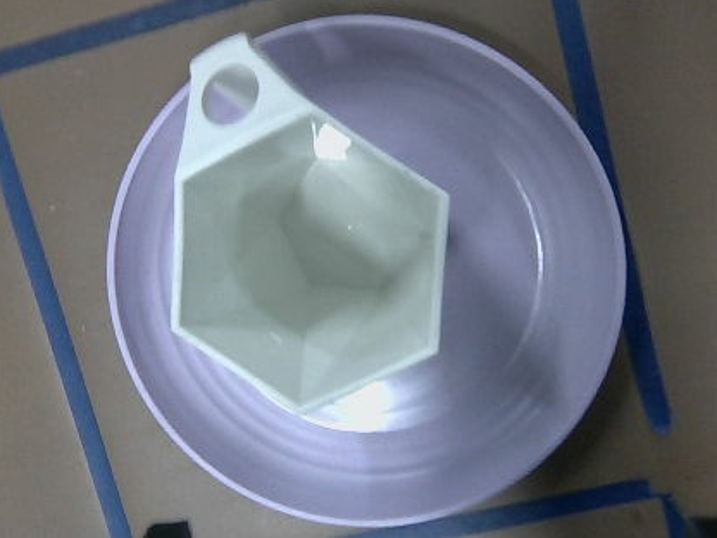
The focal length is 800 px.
<question>Need to know how much deeper the point at (102,495) is than the point at (504,4). Measure in inches. Say it as you would aloud.</question>
<answer>two inches</answer>
<question>Camera distance of the point at (197,228) (inches)? Say it as you would aloud.</question>
<answer>nine inches</answer>
<question>Measure the point at (197,228) to the point at (467,278), straight line. Measure in inches. Say it as you would aloud.</question>
<answer>five inches</answer>
<question>The point at (47,275) is how far from the camera (inches)? Say it as you would aloud.</question>
<answer>fourteen inches</answer>
